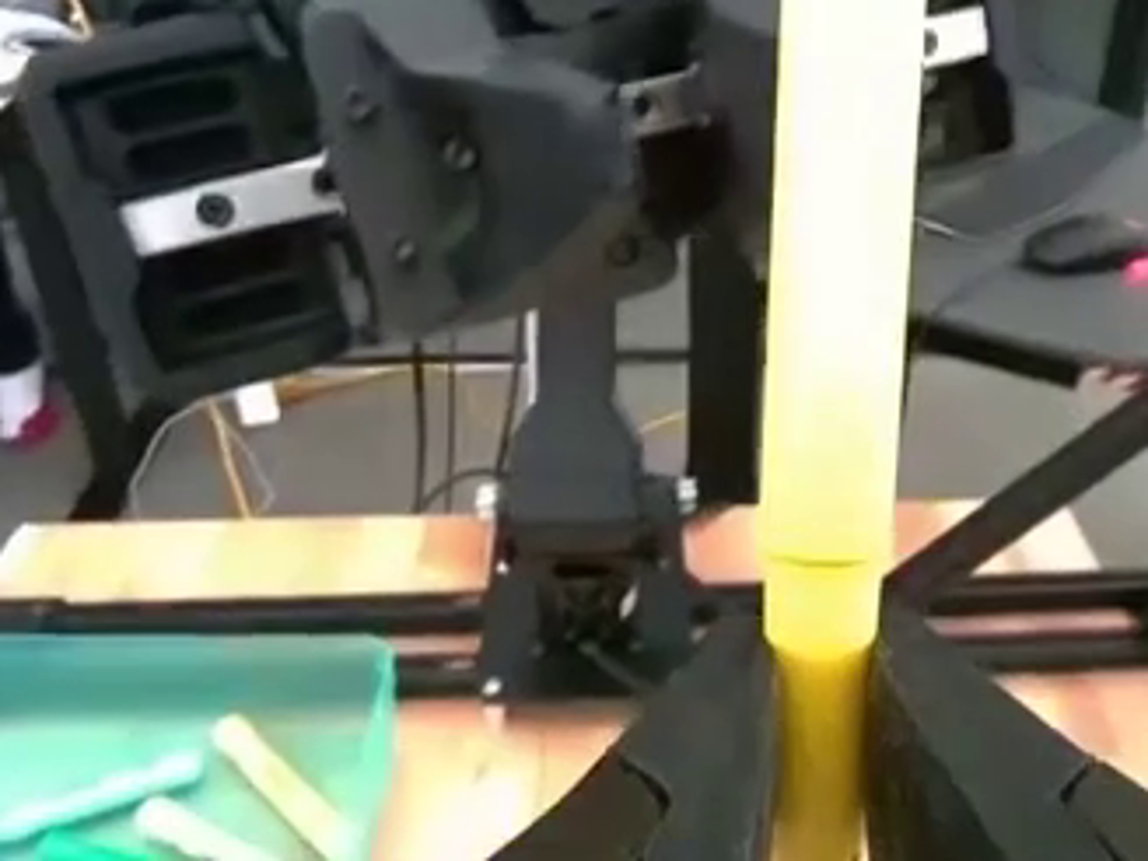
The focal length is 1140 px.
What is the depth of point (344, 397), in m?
2.42
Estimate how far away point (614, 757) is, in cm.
7.4
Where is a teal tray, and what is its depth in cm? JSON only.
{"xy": [5, 719], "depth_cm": 62.5}
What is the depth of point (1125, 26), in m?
3.10
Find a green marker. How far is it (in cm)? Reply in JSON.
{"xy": [75, 859], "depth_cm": 55.0}
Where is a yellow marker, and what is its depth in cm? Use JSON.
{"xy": [813, 547], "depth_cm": 9.7}
